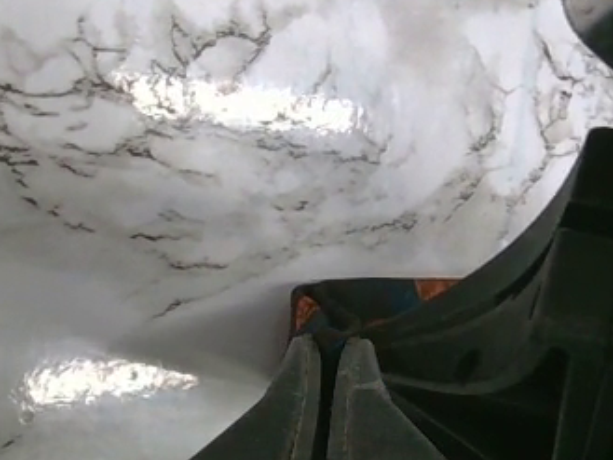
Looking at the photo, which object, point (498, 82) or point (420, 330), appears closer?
point (420, 330)

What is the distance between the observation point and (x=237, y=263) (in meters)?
0.217

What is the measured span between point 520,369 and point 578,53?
21.8cm

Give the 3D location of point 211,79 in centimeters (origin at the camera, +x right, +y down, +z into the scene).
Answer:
(-2.6, -4.2, 20.8)

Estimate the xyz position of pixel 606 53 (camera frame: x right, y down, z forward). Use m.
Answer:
(0.034, -0.020, 0.081)

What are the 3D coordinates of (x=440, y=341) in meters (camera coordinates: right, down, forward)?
(0.031, 0.026, 0.167)

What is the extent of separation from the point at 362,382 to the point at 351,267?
0.417 feet

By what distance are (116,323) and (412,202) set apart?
0.110 metres

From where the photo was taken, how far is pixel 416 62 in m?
0.251

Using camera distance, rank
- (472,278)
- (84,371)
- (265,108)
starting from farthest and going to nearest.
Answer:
(265,108), (84,371), (472,278)

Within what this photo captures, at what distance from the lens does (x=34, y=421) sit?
187 millimetres

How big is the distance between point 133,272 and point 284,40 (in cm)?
8.1

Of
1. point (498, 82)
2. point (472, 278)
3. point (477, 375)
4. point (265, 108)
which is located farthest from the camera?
point (498, 82)

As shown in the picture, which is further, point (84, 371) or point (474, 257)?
point (474, 257)

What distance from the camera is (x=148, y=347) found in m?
0.203

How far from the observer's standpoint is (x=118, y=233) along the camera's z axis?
196mm

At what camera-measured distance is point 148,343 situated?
0.203 metres

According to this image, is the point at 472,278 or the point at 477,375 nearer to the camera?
the point at 477,375

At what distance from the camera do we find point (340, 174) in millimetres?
235

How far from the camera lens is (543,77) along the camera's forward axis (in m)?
0.290

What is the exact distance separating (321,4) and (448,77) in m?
0.058

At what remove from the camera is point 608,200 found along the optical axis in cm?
12.3

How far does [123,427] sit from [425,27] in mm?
162
